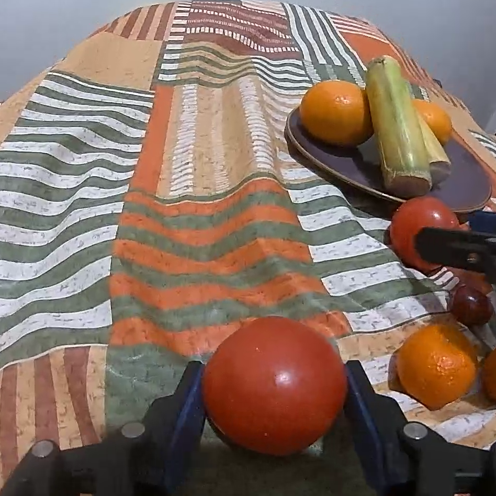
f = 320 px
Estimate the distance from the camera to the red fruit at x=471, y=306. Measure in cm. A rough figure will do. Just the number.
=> 16
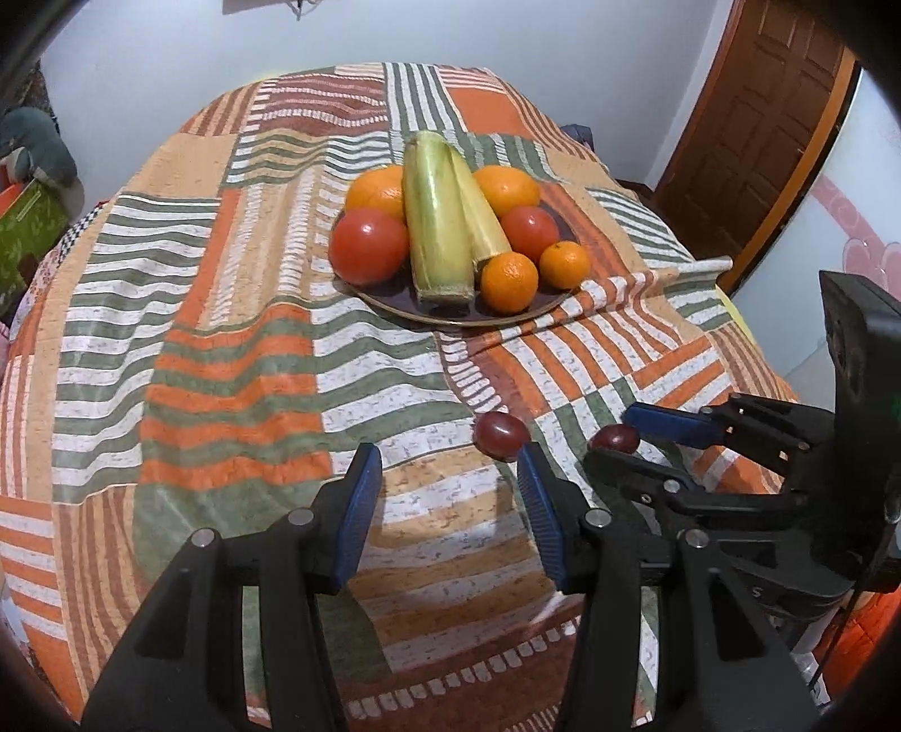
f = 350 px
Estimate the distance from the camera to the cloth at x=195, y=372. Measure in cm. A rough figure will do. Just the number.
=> 17
